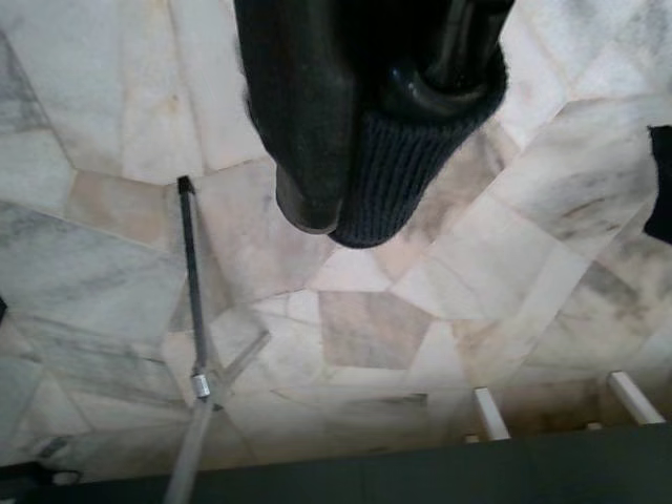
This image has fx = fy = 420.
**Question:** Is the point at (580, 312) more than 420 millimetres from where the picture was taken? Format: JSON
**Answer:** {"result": true}

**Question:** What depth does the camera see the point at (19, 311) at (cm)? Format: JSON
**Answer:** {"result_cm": 91.2}

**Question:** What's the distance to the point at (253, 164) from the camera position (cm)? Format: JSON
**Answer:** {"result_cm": 76.8}

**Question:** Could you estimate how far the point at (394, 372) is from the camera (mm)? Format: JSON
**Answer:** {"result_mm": 1110}

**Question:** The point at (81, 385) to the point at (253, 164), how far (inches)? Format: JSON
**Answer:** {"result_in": 30.0}

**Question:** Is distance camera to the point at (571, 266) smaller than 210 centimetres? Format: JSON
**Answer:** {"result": true}

